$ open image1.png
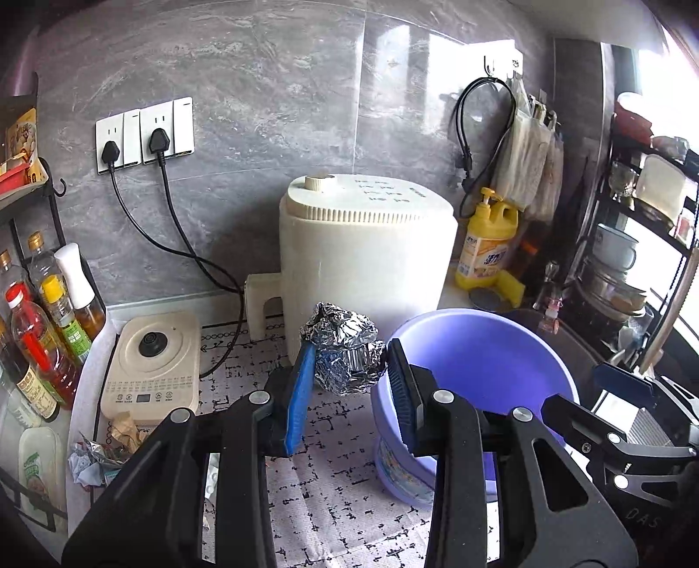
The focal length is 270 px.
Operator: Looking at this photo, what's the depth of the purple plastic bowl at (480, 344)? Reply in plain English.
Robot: From the viewpoint of this photo, the purple plastic bowl at (480, 344) is 27 centimeters away.
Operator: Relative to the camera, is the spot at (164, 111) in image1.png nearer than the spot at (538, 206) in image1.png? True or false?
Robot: true
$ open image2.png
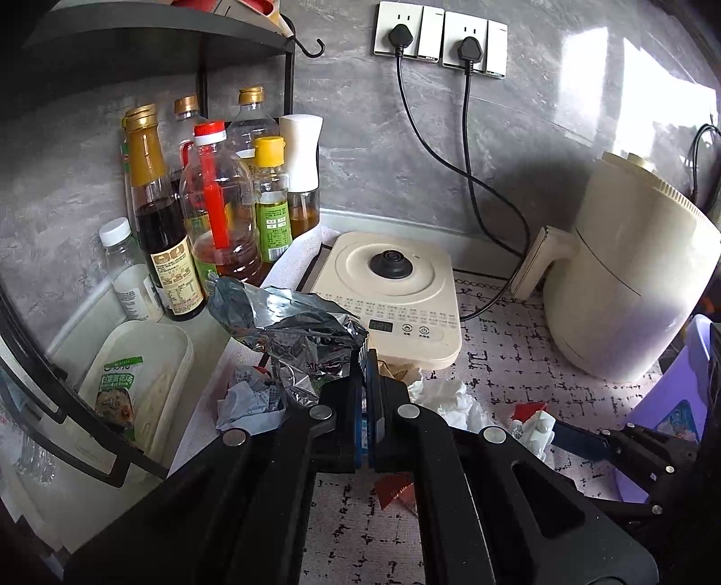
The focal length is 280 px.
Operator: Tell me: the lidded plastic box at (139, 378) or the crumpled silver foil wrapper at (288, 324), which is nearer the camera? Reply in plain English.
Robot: Comparing the lidded plastic box at (139, 378) with the crumpled silver foil wrapper at (288, 324), the nearer to the camera is the crumpled silver foil wrapper.
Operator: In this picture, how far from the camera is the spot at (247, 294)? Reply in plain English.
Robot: The spot at (247, 294) sits 11 centimeters from the camera.
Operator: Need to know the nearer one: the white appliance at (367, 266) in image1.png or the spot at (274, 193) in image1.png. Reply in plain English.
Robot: Between the white appliance at (367, 266) in image1.png and the spot at (274, 193) in image1.png, the one closer to the camera is the white appliance at (367, 266) in image1.png.
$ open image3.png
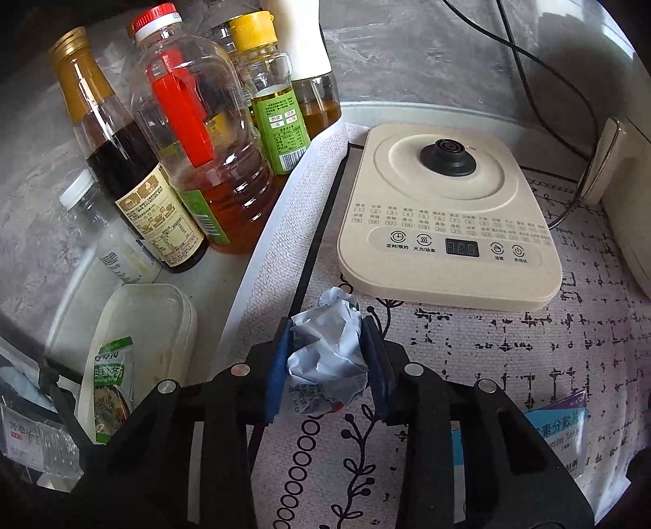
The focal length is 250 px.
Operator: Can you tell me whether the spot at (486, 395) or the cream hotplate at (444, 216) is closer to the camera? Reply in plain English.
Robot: Out of the spot at (486, 395) and the cream hotplate at (444, 216), closest to the camera is the spot at (486, 395).
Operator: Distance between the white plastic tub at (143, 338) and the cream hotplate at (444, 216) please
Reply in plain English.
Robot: Going straight from the white plastic tub at (143, 338) to the cream hotplate at (444, 216) covers 26 centimeters.
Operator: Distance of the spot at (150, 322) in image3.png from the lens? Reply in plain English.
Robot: Relative to the camera, the spot at (150, 322) in image3.png sits at a depth of 17 centimeters.
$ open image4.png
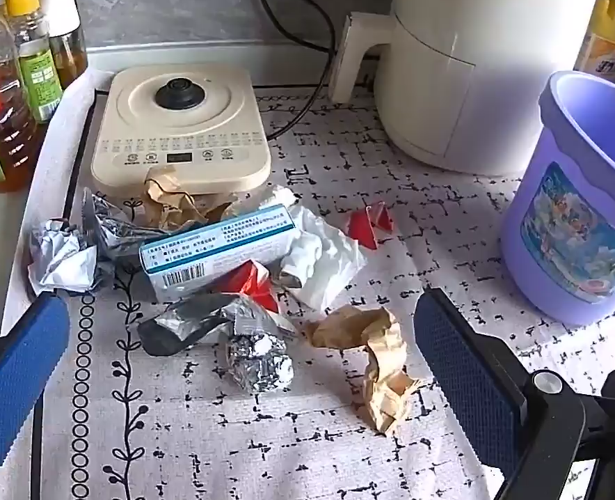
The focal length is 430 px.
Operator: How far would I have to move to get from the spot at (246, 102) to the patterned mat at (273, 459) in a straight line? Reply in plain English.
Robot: Straight-line distance, the spot at (246, 102) to the patterned mat at (273, 459): 36 centimeters.
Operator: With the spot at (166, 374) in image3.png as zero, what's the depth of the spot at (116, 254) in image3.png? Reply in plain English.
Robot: Relative to the spot at (166, 374) in image3.png, the spot at (116, 254) in image3.png is further back by 4 centimeters.
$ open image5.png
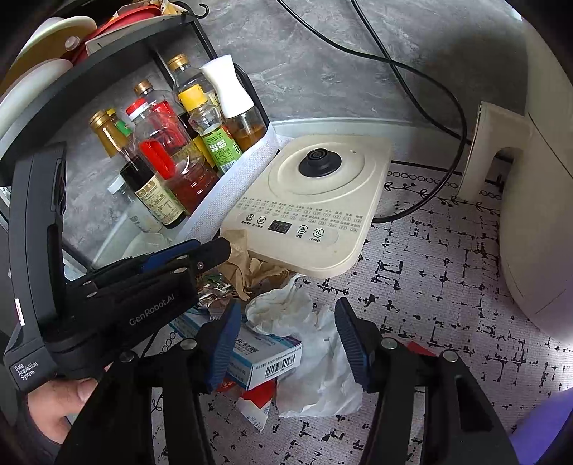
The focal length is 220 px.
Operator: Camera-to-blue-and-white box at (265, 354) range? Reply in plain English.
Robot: Relative to the camera, the blue-and-white box at (265, 354) sits at a depth of 13 centimeters.
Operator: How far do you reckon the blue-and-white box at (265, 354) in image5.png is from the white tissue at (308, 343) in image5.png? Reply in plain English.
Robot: From the blue-and-white box at (265, 354) in image5.png to the white tissue at (308, 343) in image5.png it is 5 centimeters.
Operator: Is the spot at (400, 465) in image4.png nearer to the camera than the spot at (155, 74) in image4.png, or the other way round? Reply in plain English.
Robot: Weighing the spot at (155, 74) in image4.png against the spot at (400, 465) in image4.png for camera distance, the nearer is the spot at (400, 465) in image4.png.
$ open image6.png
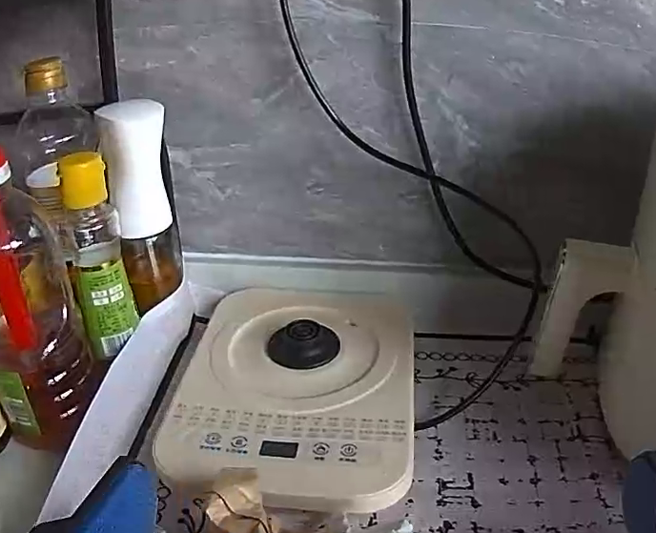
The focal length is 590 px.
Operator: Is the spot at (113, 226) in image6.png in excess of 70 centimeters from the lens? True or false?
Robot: false
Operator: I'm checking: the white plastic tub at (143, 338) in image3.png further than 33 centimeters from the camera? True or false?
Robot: false
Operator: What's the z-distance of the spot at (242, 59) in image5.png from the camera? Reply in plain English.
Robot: The z-distance from the camera to the spot at (242, 59) in image5.png is 26 centimeters.
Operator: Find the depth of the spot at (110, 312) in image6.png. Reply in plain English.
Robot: Looking through the camera, the spot at (110, 312) in image6.png is about 43 centimeters away.
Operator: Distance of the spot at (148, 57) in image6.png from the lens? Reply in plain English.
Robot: From the look of it, the spot at (148, 57) in image6.png is 46 centimeters from the camera.
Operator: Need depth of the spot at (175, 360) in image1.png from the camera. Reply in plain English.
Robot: The spot at (175, 360) in image1.png sits 33 centimeters from the camera.
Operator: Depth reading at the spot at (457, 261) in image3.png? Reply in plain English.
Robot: The depth at the spot at (457, 261) in image3.png is 14 centimeters.
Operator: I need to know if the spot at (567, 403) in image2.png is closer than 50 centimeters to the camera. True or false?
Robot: true
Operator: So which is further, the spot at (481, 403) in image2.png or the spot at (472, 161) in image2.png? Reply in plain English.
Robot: Between the spot at (481, 403) in image2.png and the spot at (472, 161) in image2.png, the object deeper in the scene is the spot at (472, 161) in image2.png.
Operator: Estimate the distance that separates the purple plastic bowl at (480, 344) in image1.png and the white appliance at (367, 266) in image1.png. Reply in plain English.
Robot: The distance from the purple plastic bowl at (480, 344) in image1.png to the white appliance at (367, 266) in image1.png is 16 centimeters.
